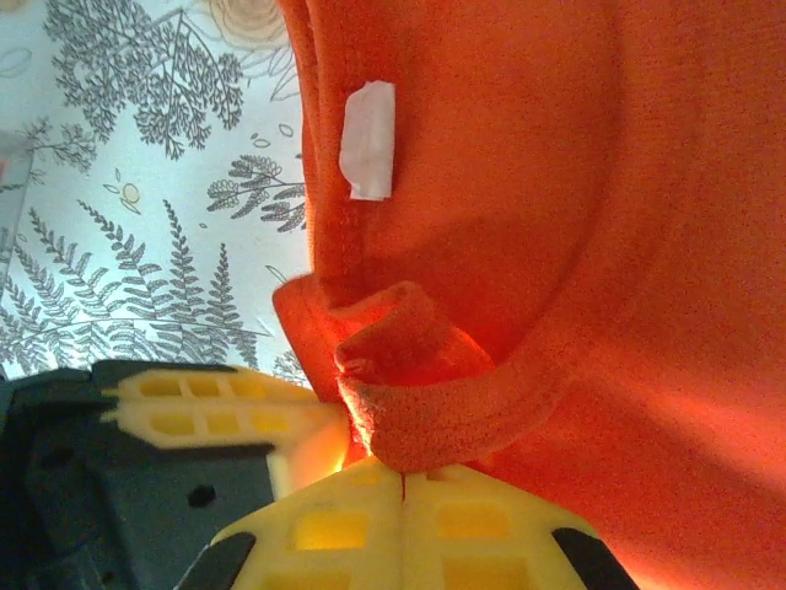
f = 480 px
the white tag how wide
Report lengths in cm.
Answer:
1.4 centimeters
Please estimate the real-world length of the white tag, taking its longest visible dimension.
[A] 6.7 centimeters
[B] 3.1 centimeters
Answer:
[B] 3.1 centimeters
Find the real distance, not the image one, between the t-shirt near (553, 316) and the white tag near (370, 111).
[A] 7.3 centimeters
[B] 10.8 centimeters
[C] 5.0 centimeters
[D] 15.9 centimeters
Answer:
[A] 7.3 centimeters
